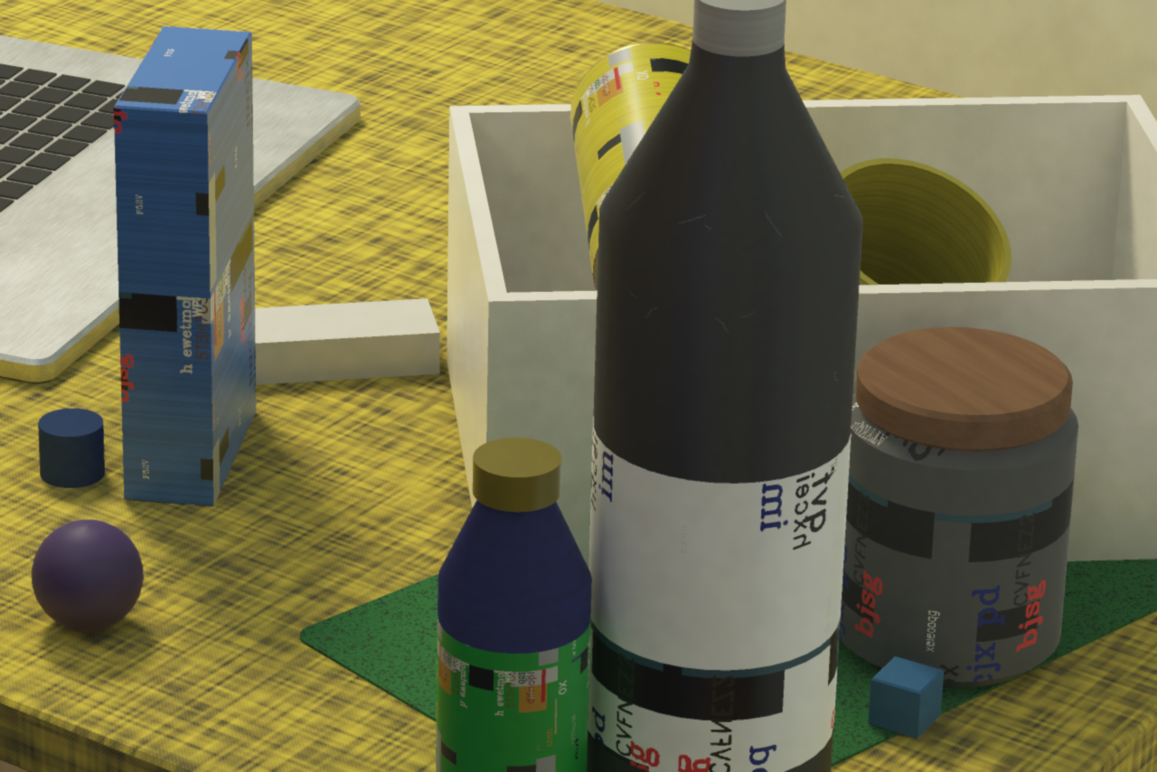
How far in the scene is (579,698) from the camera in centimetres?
142.1

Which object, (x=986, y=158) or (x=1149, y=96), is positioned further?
(x=1149, y=96)

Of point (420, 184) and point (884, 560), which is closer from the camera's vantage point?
point (884, 560)

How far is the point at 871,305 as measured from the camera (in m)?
1.60

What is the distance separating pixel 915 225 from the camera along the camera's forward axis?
67.73 inches

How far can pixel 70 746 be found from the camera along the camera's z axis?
1.53 metres

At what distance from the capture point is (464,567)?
139.8cm

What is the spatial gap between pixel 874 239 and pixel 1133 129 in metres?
0.13

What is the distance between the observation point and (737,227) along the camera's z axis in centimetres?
133.7

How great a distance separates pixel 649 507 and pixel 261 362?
0.43m

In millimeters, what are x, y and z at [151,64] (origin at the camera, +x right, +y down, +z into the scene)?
(-171, -129, 1653)

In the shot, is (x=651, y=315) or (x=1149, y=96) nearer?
(x=651, y=315)

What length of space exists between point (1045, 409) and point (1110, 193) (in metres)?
0.30

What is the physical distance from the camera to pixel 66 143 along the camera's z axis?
1995mm

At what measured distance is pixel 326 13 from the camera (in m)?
2.20

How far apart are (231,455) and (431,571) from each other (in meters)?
0.12

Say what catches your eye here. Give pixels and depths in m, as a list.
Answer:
- cylinder (71, 447): 1.688 m
- bottle (513, 623): 1.393 m

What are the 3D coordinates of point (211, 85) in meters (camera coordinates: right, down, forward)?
(-0.145, -0.119, 1.634)
